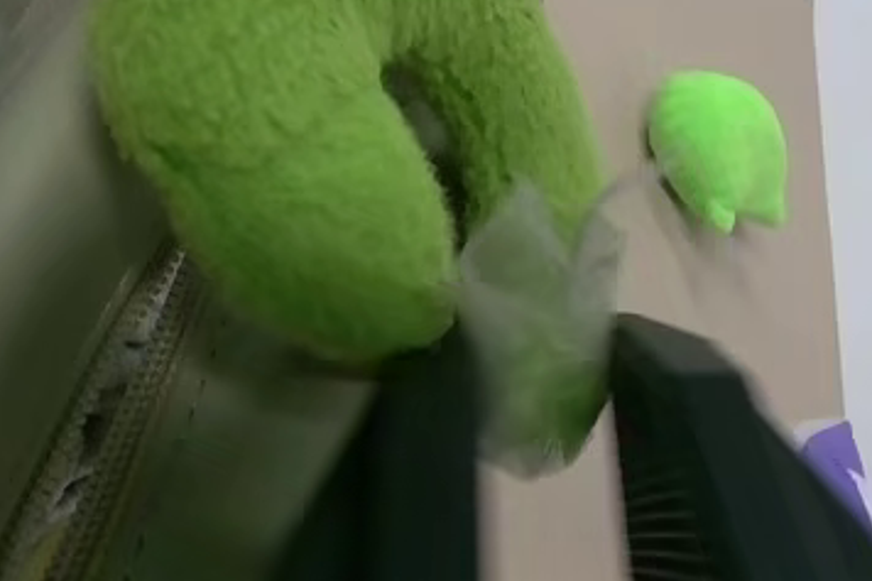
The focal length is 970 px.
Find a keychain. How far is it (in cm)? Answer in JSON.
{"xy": [721, 145], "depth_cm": 45.9}
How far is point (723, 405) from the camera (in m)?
0.079
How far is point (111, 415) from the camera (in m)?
0.098
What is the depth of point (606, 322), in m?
0.097
